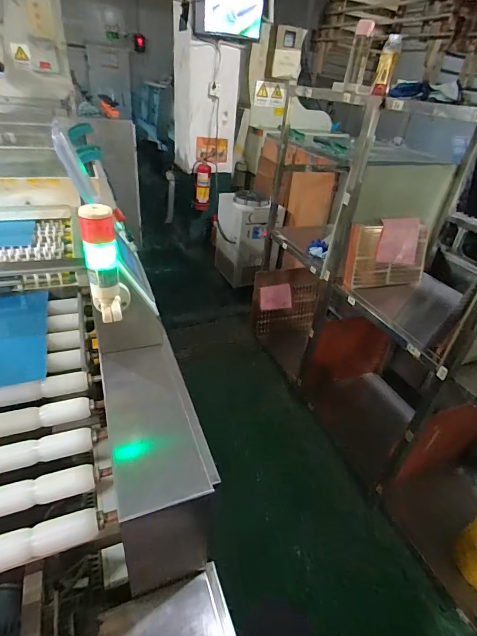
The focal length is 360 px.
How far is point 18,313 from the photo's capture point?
1058mm

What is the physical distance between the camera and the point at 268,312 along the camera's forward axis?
2.41m

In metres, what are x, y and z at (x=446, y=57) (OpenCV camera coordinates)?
(0.671, -0.840, 1.152)

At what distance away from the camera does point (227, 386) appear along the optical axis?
8.753 feet

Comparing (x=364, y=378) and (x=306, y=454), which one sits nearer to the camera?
(x=306, y=454)

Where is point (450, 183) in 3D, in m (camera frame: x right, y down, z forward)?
(0.973, -0.618, 1.636)

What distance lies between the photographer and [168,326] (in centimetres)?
280.2

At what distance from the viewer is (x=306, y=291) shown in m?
2.52

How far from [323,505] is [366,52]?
1888 mm

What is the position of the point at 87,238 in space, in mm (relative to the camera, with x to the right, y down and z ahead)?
(-236, -124, 557)

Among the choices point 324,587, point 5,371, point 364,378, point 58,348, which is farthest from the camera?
point 364,378

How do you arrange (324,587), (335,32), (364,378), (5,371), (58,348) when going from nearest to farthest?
(58,348), (5,371), (324,587), (335,32), (364,378)

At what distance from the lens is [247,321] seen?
2604 millimetres

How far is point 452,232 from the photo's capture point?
1.81 metres

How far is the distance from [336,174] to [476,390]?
1.58 meters

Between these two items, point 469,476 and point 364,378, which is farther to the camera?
point 364,378

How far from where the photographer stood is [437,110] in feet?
3.51

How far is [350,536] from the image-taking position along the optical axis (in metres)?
1.50

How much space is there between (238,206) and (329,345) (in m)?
1.32

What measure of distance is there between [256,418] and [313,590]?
764 mm

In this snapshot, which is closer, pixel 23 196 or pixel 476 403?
pixel 476 403

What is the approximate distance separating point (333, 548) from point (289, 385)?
863 millimetres

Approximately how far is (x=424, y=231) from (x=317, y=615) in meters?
1.72
